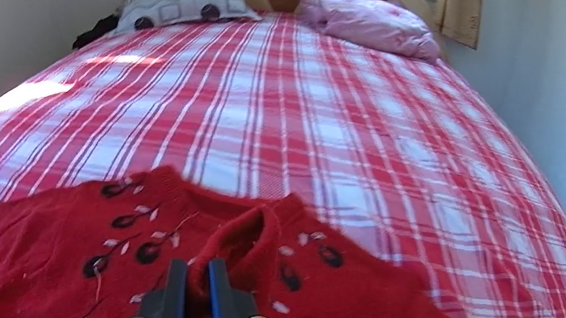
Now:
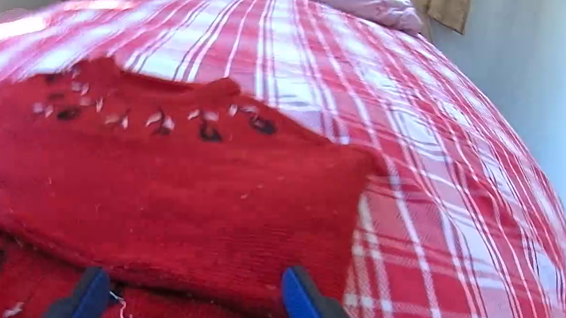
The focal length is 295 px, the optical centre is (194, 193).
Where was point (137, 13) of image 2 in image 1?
[168, 74]
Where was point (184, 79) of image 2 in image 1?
[249, 192]
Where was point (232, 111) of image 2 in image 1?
[303, 240]
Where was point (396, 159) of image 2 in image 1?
[438, 265]
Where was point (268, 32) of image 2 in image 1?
[308, 100]
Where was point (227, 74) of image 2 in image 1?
[287, 181]
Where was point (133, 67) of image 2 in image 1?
[193, 174]
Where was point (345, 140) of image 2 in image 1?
[397, 258]
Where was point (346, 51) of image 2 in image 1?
[384, 116]
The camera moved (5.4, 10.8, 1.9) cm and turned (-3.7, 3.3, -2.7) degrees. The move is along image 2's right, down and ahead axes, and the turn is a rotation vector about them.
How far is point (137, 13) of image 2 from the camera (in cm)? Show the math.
Same point in image 1: (168, 74)
Lens distortion: too large to triangulate
Estimated depth ≈ 58.8 cm
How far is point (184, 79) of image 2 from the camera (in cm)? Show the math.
Same point in image 1: (249, 192)
Lens distortion: too large to triangulate
Estimated depth ≈ 31.5 cm
